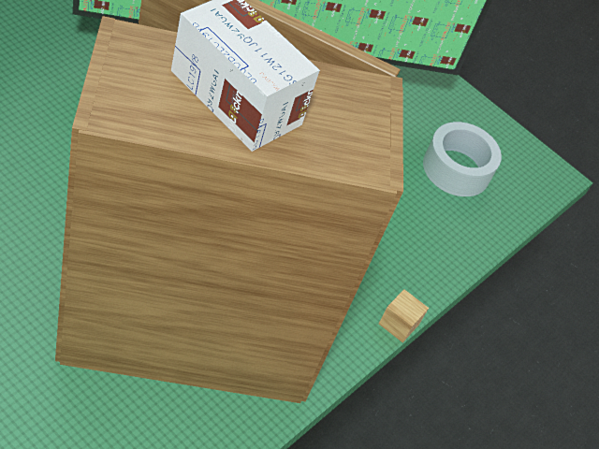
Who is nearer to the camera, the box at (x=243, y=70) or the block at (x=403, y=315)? The box
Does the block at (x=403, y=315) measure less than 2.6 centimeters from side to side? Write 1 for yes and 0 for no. 0
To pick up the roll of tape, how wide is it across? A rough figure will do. About 10 centimeters
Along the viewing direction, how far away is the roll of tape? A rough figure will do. About 151 centimeters
